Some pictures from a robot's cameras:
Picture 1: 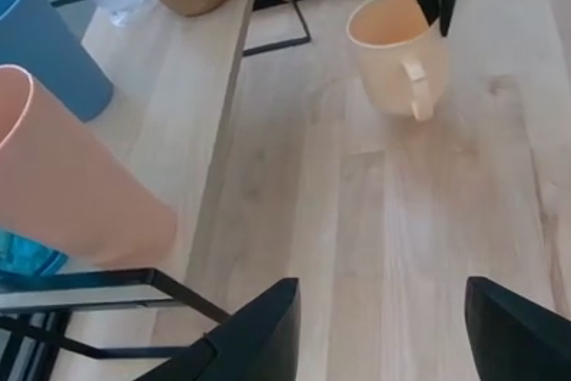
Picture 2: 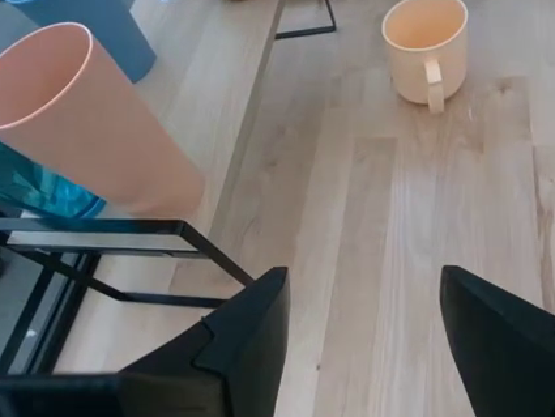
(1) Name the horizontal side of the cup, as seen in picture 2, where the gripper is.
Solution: left
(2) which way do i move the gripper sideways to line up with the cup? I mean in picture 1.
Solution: right
